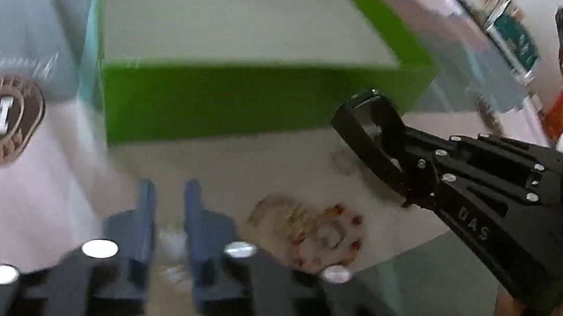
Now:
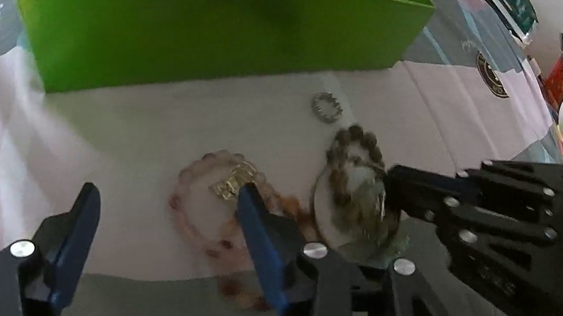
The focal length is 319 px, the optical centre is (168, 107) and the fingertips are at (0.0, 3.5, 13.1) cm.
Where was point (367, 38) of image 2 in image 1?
[383, 96]
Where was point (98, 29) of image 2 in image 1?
[162, 99]
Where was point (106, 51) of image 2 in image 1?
[165, 114]
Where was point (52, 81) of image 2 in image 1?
[114, 133]
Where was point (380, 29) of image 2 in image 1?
[393, 89]
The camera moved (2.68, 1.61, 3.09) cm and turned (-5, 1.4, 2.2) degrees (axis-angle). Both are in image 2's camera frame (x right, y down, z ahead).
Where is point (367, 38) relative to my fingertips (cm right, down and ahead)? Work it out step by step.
Same point in image 1: (383, 96)
Lens distortion: too large to triangulate
Depth: about 18.5 cm
Right of the camera: about 13.8 cm
Down from the camera: about -4.8 cm
Offset = (right, down, depth) - fingertips = (13.8, -4.8, 18.5) - (0.0, 3.5, 13.1) = (13.8, -8.3, 5.4) cm
Is that point where the fingertips would close? no
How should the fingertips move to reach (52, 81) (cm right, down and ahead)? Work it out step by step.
Same point in image 1: (114, 133)
Lens distortion: too large to triangulate
Depth: about 16.7 cm
Right of the camera: about -6.4 cm
Down from the camera: about -1.4 cm
Offset = (right, down, depth) - fingertips = (-6.4, -1.4, 16.7) - (0.0, 3.5, 13.1) = (-6.4, -4.9, 3.6) cm
Is that point where the fingertips would close? no
